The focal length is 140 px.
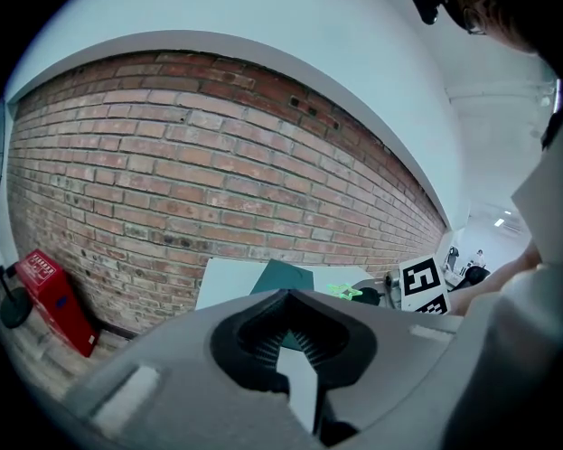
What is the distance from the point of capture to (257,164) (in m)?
0.432

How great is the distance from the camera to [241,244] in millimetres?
495

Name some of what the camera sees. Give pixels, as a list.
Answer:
- star (340, 290)

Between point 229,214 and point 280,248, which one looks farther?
point 280,248

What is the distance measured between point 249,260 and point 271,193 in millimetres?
272

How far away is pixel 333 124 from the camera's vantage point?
45.9cm

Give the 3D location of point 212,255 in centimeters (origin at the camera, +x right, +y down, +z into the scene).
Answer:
(-25.5, 11.3, 47.2)

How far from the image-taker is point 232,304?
0.076 meters

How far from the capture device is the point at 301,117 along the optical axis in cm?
41.8

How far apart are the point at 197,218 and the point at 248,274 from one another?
0.261 m

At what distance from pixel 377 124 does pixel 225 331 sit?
703 mm

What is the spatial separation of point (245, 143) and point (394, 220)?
0.987m

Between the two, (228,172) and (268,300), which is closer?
(268,300)

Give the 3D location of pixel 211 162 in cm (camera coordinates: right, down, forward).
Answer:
(-22.0, -19.9, 38.4)

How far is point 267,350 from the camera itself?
67 mm

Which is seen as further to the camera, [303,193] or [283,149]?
[303,193]

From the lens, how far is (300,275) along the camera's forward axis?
406 mm

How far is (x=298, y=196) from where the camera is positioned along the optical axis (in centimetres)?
50.9
